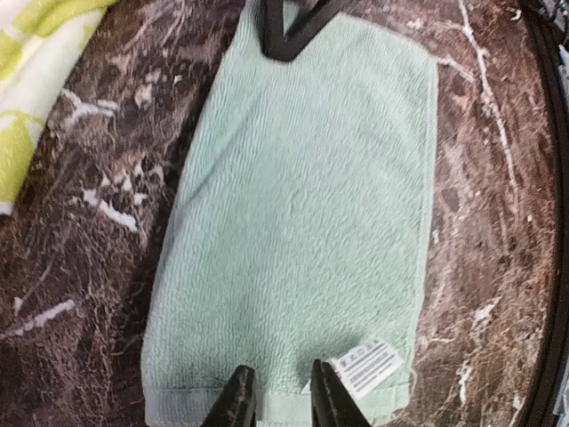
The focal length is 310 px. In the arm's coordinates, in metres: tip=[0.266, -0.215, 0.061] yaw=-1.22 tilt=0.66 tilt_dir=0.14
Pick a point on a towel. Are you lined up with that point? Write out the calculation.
Towel: at (293, 260)
Where the gripper would land, going straight down: (273, 356)
Error right in the picture ≈ 0.010 m
Error up in the picture ≈ 0.042 m
Picture right, in the arm's axes = (cos(yaw), sin(yaw)) = (cos(-1.22), sin(-1.22)) = (0.344, -0.939)
Picture up, in the arm's axes = (-sin(yaw), cos(yaw)) = (0.939, 0.344)
Move = error right × picture right + error up × picture up = 0.010 × (0.344, -0.939) + 0.042 × (0.939, 0.344) = (0.043, 0.005) m
Goal = tip + move = (0.266, -0.215) + (0.043, 0.005) = (0.309, -0.210) m
Distance to move = √(0.043² + 0.005²) = 0.043 m
Lined up (within 0.02 m)? 0.043 ≥ 0.02, so no
